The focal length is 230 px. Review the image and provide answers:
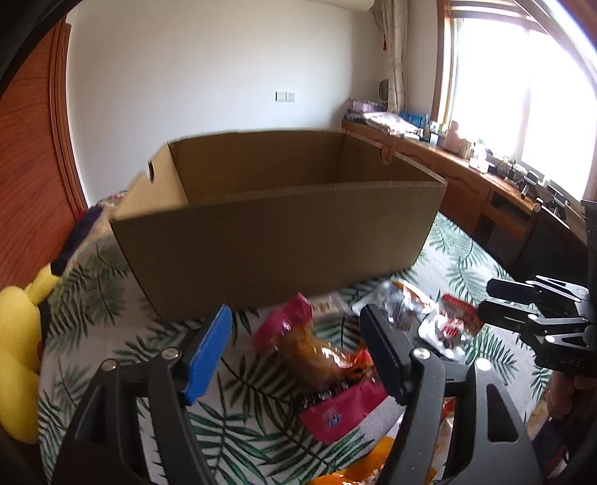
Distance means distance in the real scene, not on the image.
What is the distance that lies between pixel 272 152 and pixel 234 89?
164.4 centimetres

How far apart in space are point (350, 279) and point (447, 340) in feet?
0.403

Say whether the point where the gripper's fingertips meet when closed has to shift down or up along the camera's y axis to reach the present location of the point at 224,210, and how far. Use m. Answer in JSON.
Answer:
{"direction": "up", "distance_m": 0.058}

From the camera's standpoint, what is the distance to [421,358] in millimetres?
68

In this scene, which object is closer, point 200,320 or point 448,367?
point 448,367

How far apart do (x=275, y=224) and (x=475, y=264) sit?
0.332 metres

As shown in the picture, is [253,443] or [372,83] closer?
[253,443]

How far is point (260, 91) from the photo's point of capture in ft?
5.105

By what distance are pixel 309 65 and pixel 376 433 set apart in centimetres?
221.4

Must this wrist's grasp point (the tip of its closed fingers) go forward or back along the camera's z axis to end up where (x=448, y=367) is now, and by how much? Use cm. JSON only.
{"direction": "back", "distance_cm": 6.5}

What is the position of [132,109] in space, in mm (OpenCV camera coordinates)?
(-1295, -1087, 1201)

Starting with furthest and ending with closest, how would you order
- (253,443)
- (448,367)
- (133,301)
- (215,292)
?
(133,301) > (215,292) > (253,443) > (448,367)

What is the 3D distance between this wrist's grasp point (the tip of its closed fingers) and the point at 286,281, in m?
0.073

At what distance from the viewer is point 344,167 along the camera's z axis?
384 millimetres

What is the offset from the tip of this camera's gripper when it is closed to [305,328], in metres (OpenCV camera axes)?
(0.007, 0.028, 0.042)

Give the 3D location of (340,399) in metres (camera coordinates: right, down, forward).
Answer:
(0.029, 0.103, 0.130)

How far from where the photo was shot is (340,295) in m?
0.237

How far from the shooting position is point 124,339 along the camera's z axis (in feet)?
0.547

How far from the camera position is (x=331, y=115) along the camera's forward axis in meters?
1.897

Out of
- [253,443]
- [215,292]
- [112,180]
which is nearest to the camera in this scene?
[253,443]

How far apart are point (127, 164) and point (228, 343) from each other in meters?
2.030

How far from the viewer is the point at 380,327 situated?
91mm

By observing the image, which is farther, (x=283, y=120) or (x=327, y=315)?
(x=283, y=120)

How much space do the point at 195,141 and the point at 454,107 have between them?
6.551ft

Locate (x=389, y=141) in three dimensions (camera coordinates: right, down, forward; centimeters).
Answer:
(69.3, -79.9, 148.7)

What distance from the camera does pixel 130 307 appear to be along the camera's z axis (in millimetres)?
197

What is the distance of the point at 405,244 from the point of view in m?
0.234
